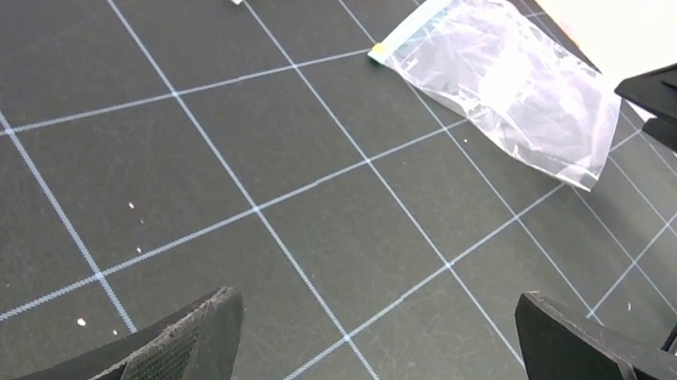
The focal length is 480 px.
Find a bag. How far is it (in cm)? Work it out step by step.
Pixel: (467, 49)
Endpoints: (415, 11), (610, 147)
Apparent span = √((610 − 415)² + (147 − 11)²) = 238 px
Actual span ≈ 28.2 cm
Distance = focal length × actual span ÷ apparent span = 480 × 28.2 ÷ 238 = 56.9 cm
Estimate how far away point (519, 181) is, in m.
0.47
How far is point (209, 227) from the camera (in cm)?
30.9
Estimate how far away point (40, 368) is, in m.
0.23
